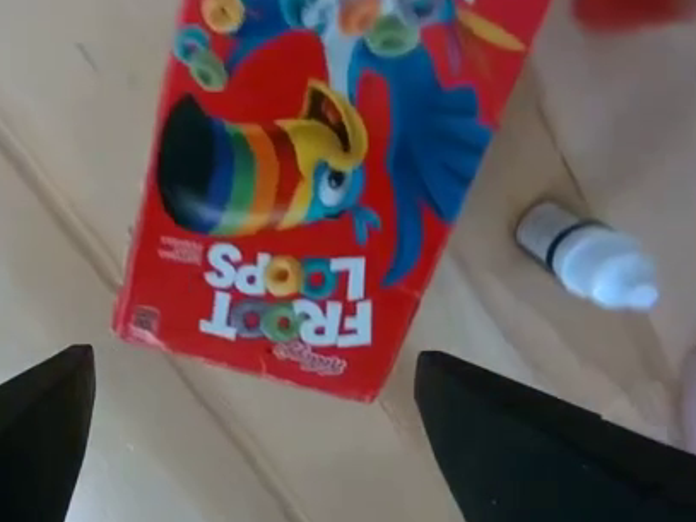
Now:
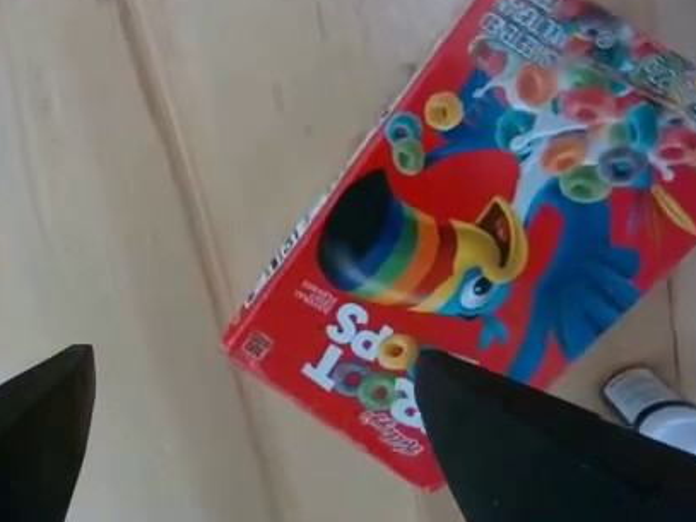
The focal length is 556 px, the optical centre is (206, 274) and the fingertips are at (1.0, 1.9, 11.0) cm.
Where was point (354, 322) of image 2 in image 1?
[229, 261]
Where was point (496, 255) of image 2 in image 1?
[336, 142]
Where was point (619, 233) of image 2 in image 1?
[446, 74]
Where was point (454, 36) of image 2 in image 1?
out of view
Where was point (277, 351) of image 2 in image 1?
[167, 318]
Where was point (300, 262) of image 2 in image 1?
[150, 221]
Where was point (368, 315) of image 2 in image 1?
[239, 250]
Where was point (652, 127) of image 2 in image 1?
out of view
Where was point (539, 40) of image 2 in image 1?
out of view
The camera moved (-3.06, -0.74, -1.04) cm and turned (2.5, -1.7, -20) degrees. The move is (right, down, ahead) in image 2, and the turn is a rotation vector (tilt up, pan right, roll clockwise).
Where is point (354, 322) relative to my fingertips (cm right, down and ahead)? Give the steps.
Same point in image 1: (229, 261)
Lens distortion: small
Corrected for the turn = (229, 261) rotated by (-2.5, 1.7, 20) degrees = (244, 296)
Shift in x = 244 - 354 = -110 px
Pixels from centre = 244 - 206 = 38 px
Depth = (focal length * move right - pixels from centre * move ahead) / shift = (556 * (-3.06) - 38 * (-1.04)) / (-110) = (-1701.36 - (-39.52)) / (-110) = -1661.84 / (-110) = 15.1 cm
Right of the camera = (x - centre x) * depth / focal length = (354 - 206) * 15.1 / 556 = 4.0 cm
Down from the camera = (y - centre y) * depth / focal length = (322 - 274) * 15.1 / 556 = 1.3 cm
Offset = (right, down, depth) - fingertips = (4.0, 1.3, 15.1) - (1.0, 1.9, 11.0) = (3.0, -0.6, 4.1) cm
Is that point where the fingertips would close? no
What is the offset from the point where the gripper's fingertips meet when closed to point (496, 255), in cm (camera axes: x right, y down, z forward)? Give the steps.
Same point in image 1: (336, 142)
Lens distortion: small
Corrected for the turn = (336, 142) rotated by (-2.5, 1.7, 20) degrees = (385, 221)
Shift in x = 385 - 496 = -111 px
Pixels from centre = 385 - 206 = 179 px
Depth = (focal length * move right - pixels from centre * move ahead) / shift = (556 * (-3.06) - 179 * (-1.04)) / (-111) = (-1701.36 - (-186.16)) / (-111) = -1515.2 / (-111) = 13.7 cm
Right of the camera = (x - centre x) * depth / focal length = (496 - 206) * 13.7 / 556 = 7.1 cm
Down from the camera = (y - centre y) * depth / focal length = (255 - 274) * 13.7 / 556 = -0.5 cm
Offset = (right, down, depth) - fingertips = (7.1, -0.5, 13.7) - (1.0, 1.9, 11.0) = (6.1, -2.4, 2.7) cm
Is that point where the fingertips would close? no
